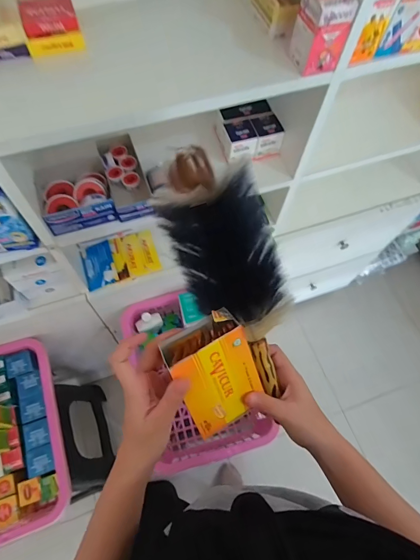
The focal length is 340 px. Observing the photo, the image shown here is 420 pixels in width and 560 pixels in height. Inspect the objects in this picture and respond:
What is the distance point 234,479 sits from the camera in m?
1.194

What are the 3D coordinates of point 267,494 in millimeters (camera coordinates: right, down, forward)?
(84, 314, 487)

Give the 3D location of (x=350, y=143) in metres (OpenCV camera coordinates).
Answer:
(0.437, -0.424, 1.068)

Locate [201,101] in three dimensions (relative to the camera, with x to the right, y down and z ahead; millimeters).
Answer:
(-16, -324, 619)

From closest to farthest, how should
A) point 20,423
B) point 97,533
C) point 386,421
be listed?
point 97,533, point 20,423, point 386,421

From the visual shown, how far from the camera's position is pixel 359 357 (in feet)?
6.179

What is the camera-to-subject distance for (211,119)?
2.375 feet

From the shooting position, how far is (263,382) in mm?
397

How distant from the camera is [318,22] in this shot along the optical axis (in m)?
0.428

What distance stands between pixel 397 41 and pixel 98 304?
824 millimetres

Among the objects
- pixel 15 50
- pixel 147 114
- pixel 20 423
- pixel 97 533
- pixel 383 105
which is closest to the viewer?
pixel 97 533

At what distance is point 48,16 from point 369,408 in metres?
1.975

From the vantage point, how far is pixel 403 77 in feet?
2.894

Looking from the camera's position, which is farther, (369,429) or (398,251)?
(369,429)

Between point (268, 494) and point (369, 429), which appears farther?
point (369, 429)

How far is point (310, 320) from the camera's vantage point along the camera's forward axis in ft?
6.903

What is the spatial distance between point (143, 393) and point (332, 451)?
0.223 metres

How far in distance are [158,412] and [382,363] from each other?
1.765m

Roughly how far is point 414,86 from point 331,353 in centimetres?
147.8

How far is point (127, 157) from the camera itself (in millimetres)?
659

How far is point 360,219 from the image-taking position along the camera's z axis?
0.987m

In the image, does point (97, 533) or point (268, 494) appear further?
point (268, 494)

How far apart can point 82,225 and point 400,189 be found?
37.48 inches
